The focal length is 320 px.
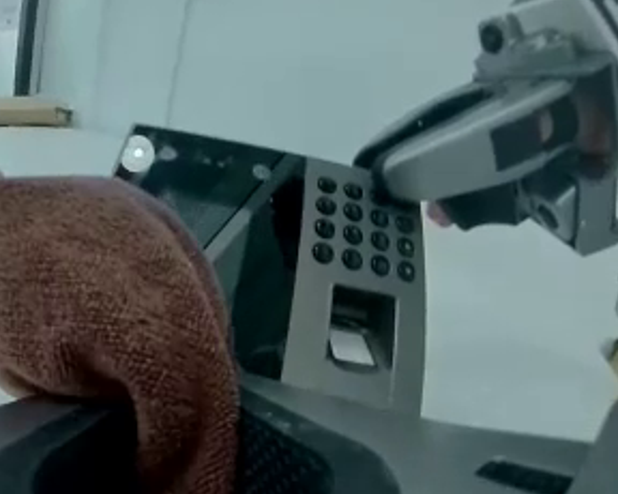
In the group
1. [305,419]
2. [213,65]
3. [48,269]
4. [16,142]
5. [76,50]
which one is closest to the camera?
[48,269]

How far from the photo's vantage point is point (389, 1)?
526 mm

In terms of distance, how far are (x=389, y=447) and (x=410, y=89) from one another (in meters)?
0.603

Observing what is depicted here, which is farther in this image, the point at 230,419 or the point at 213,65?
the point at 213,65

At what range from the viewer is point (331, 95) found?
602mm

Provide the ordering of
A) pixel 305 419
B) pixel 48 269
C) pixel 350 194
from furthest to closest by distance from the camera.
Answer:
pixel 350 194 > pixel 305 419 > pixel 48 269

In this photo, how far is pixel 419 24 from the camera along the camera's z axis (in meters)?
0.527

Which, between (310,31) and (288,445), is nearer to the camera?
(288,445)

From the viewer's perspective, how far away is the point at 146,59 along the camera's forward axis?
66.5 cm

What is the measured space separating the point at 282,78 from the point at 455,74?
31.6cm

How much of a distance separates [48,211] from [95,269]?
0.072 feet

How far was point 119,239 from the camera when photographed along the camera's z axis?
0.243 feet

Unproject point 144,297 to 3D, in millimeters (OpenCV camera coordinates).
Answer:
(-39, 13, 73)

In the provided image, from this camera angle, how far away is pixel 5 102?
0.591 metres

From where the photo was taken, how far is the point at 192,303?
8.0cm

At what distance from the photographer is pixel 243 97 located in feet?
2.107

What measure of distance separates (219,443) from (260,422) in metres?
0.013

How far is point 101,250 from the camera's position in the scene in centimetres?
7.0

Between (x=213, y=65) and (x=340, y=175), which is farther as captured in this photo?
(x=213, y=65)

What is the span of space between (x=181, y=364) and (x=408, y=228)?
12.1cm

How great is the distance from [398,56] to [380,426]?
616 mm

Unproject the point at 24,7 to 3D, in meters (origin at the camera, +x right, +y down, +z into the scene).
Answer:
(-1.334, -1.285, 0.959)

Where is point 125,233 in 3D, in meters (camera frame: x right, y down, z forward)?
(-0.047, -0.003, 0.076)
